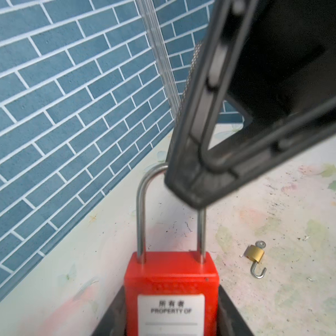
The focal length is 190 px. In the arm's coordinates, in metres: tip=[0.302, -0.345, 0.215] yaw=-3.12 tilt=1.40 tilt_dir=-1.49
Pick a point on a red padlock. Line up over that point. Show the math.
Red padlock: at (171, 279)
Where the gripper would land: (168, 292)
Error right in the picture ≈ 0.009 m
Error up in the picture ≈ -0.006 m (measured in the arm's xy plane; from this camera angle, the point appears above the landing spot)
Picture right, in the arm's axes = (cos(yaw), sin(yaw)) = (cos(-3.12), sin(-3.12)) = (-1.000, -0.022)
Picture up, in the arm's axes = (-sin(yaw), cos(yaw)) = (0.022, -1.000)
Move = error right * picture right + error up * picture up = 0.009 * (-1.000, -0.022) + (-0.006) * (0.022, -1.000) = (-0.009, 0.006) m
New position = tip + move = (0.302, -0.345) + (-0.009, 0.006) = (0.293, -0.339) m
Distance to move = sqrt((-0.009)^2 + 0.006^2) = 0.011 m
Lined up before moving (within 0.02 m)? 0.011 < 0.02, so yes
